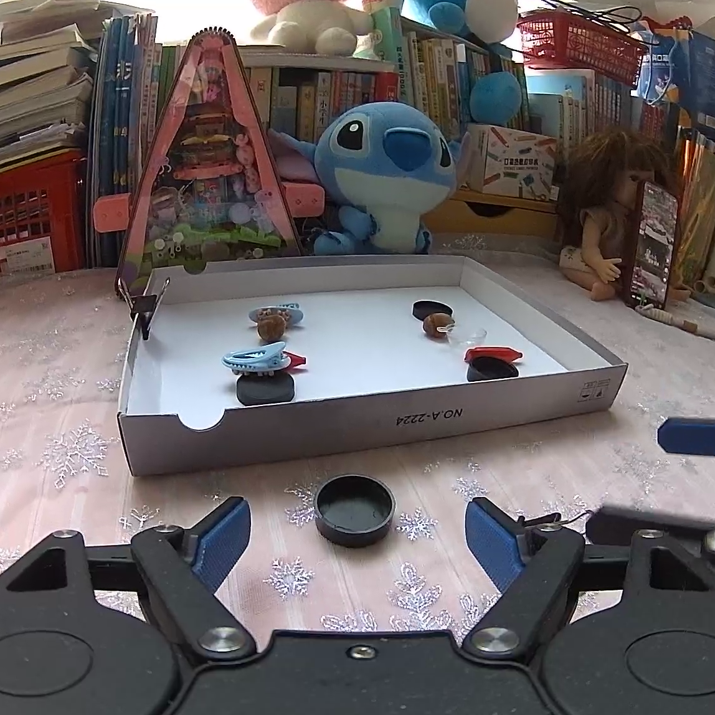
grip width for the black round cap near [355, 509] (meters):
0.034
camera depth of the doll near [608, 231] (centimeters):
52.4
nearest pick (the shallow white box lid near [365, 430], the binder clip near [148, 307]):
shallow white box lid
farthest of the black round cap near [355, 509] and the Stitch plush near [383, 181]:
Stitch plush
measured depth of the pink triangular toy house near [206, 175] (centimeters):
37.1
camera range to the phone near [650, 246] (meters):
0.483
